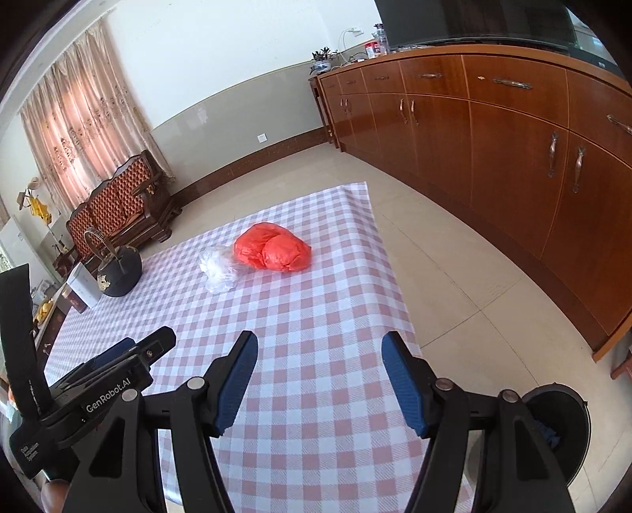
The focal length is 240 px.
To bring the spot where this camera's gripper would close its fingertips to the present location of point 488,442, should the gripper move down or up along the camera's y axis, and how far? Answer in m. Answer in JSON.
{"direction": "down", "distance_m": 0.022}

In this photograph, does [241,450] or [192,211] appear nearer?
[241,450]

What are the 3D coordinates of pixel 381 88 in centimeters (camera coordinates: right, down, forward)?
(32.4, -94.6, 96.1)

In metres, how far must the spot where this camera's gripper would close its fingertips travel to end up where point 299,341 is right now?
0.123

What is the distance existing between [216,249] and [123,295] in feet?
1.217

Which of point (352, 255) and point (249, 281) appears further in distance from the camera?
point (249, 281)

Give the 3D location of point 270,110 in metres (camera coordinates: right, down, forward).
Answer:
(-0.490, -1.653, 2.056)

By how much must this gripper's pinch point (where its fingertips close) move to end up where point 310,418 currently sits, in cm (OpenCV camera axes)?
(-0.8, 9.0, 5.3)

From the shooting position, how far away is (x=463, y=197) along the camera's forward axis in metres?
0.856

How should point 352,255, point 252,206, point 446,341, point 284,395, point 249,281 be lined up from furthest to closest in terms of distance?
point 252,206
point 446,341
point 249,281
point 352,255
point 284,395

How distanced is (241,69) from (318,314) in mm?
2610

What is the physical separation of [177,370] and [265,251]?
0.200m

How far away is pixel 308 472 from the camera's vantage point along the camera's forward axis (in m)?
0.146

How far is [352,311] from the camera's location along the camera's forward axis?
0.251 metres

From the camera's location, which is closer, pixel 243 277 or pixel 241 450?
pixel 241 450

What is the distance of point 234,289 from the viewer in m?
0.339

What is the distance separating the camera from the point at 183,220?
2.046m

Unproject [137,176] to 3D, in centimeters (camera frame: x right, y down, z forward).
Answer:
(-188.4, -99.1, 185.4)

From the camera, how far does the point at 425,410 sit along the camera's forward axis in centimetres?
6.4

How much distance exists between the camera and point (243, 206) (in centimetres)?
176.5

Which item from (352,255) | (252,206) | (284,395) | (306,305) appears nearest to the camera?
(284,395)

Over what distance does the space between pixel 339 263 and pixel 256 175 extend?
2.288 m

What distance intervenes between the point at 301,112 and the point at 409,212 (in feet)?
6.038

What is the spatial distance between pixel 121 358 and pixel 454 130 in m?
1.052

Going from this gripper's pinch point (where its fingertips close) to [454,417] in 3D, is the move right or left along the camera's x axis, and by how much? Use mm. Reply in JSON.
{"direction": "right", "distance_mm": 41}

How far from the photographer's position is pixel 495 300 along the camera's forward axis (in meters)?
0.646

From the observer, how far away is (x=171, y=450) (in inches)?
6.99
